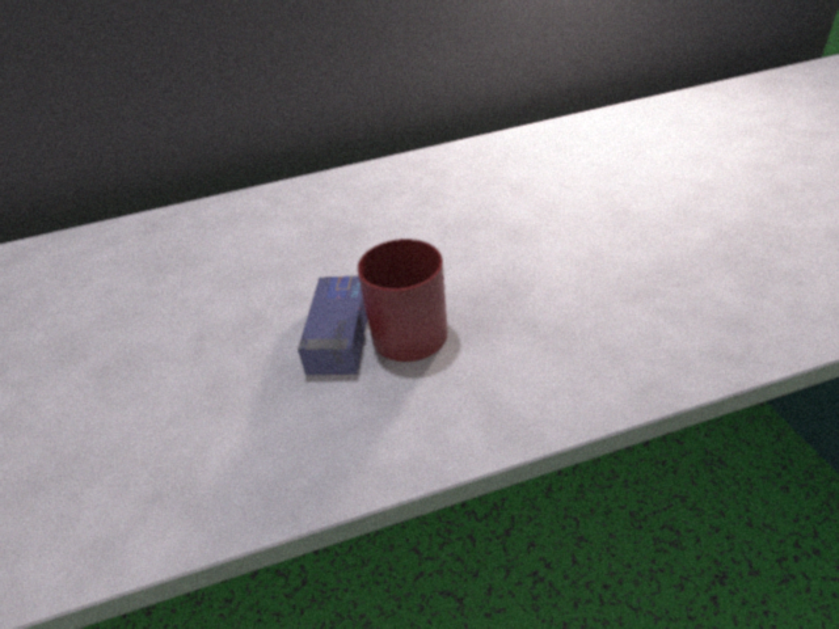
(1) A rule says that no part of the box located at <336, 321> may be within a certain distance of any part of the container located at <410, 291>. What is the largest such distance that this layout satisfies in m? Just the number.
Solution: 0.008
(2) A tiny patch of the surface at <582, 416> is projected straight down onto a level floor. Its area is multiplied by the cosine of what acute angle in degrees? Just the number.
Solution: 0
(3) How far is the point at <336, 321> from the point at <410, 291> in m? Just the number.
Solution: 0.108
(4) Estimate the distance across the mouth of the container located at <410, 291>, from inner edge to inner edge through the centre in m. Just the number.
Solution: 0.084
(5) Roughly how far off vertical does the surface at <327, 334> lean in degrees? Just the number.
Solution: 90
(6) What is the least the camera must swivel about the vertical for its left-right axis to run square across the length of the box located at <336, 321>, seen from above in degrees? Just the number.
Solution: 8
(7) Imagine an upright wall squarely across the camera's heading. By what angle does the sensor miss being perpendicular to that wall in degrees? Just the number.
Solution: 49
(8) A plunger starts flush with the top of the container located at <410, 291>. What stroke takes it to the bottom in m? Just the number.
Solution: 0.095
